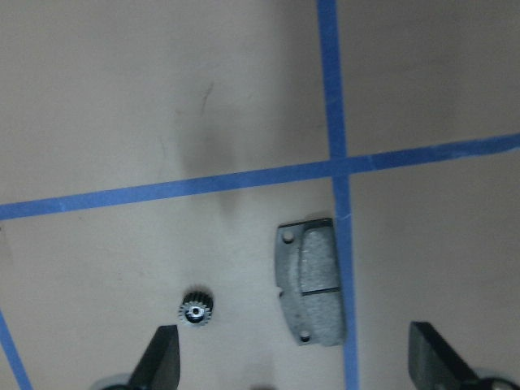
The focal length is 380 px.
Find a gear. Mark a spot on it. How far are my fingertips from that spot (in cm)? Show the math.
Where the fingertips would meet: pixel (291, 331), depth ≈ 16.0 cm
Gear: pixel (196, 309), depth ≈ 24.9 cm
Ahead = object depth - fingertip depth = 24.9 - 16.0 = 8.9 cm
Right of the fingertips ≈ -5.6 cm
Down from the fingertips ≈ 1.7 cm
Total distance = sqrt(ahead^2 + right^2 + down^2) = sqrt(8.9^2 + (-5.6)^2 + 1.7^2) = 10.7 cm
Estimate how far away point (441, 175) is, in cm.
22.2
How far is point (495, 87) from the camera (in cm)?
20.6
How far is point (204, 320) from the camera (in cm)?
24.7
